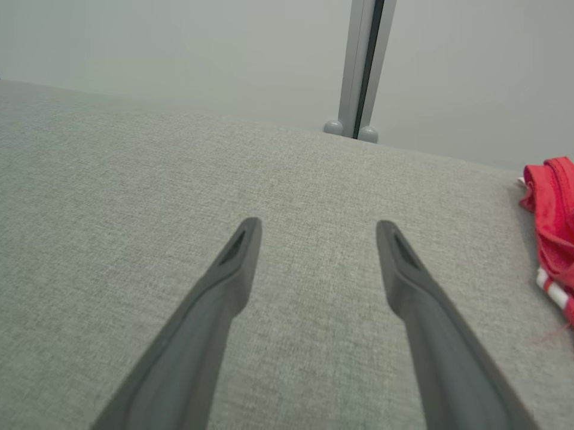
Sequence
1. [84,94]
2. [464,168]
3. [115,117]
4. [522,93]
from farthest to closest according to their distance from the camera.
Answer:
[522,93]
[84,94]
[115,117]
[464,168]

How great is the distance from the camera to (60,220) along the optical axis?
0.615 ft

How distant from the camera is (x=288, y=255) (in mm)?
166

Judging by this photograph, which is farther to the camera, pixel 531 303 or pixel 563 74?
pixel 563 74

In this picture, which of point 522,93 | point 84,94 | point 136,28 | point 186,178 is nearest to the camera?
point 186,178

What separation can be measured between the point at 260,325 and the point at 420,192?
157mm

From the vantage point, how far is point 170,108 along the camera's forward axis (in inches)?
13.47

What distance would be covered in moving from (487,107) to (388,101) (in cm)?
16.3

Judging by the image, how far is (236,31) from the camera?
0.520 meters

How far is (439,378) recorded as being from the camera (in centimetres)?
5.8

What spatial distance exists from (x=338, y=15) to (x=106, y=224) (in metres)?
0.454

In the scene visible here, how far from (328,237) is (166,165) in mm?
140

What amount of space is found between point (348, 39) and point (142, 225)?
0.446m

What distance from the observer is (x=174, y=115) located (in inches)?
12.68

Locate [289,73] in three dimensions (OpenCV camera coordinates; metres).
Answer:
(0.005, -0.262, 0.533)

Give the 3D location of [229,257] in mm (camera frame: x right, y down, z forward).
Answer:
(-17, 13, 90)

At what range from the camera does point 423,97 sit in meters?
0.475

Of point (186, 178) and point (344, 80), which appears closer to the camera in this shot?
point (186, 178)

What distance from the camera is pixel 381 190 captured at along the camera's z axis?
0.216 meters

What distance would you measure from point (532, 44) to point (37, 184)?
1.944 feet

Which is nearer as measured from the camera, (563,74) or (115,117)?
(115,117)

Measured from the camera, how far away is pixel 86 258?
16.6 cm

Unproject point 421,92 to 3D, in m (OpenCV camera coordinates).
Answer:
(0.230, -0.211, 0.470)
